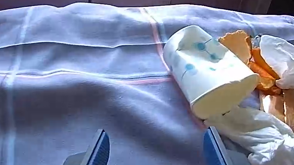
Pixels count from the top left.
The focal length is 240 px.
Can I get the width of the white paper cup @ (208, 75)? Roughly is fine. 9 cm
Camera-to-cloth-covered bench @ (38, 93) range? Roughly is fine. 18 cm
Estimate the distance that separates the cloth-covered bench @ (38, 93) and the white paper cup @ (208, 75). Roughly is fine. 14 cm
